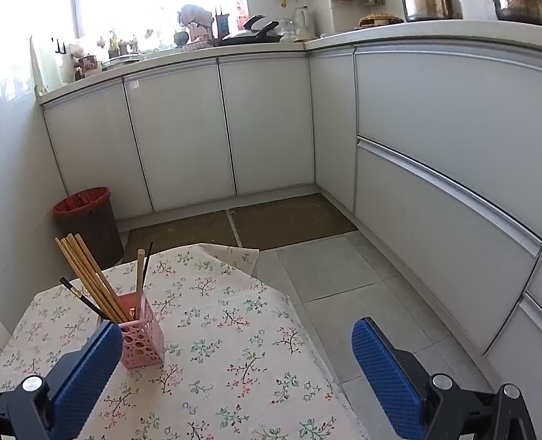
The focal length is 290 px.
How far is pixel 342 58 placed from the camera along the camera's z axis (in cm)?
89.1

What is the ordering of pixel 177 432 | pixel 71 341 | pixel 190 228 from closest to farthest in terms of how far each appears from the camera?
pixel 177 432, pixel 71 341, pixel 190 228

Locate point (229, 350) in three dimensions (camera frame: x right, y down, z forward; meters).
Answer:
(-0.062, 0.202, 0.410)

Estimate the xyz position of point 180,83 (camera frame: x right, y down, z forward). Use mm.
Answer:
(-356, -577, 1054)

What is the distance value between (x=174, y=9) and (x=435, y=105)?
163.5 centimetres

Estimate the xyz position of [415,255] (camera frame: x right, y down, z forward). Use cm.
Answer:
(43.3, 9.5, 77.1)

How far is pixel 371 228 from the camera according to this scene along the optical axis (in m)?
1.007

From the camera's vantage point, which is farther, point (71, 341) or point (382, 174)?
point (382, 174)

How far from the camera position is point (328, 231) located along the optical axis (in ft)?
3.908

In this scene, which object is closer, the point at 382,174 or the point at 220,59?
the point at 382,174

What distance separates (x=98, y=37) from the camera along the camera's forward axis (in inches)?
49.23

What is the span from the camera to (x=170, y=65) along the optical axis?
1.007 metres

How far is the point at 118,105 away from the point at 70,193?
1.570 ft

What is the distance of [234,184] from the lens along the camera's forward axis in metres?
1.336

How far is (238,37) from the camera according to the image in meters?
1.146

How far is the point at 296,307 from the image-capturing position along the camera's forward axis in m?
0.831

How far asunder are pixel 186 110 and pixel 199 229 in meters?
0.534

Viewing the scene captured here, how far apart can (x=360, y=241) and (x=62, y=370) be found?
44.76 inches

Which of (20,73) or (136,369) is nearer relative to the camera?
(136,369)

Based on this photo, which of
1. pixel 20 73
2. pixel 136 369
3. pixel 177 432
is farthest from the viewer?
pixel 20 73

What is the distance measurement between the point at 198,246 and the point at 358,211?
2.220ft

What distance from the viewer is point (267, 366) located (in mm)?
380

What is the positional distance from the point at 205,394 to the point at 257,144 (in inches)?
43.54
